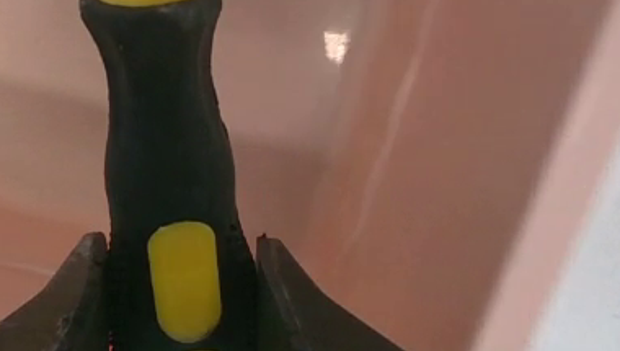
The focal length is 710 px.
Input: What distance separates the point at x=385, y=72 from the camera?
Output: 10.7 inches.
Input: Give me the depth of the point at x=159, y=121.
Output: 4.5 inches.
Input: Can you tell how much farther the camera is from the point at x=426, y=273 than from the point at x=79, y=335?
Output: 3.7 inches.
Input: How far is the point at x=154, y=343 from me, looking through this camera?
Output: 5.0 inches.
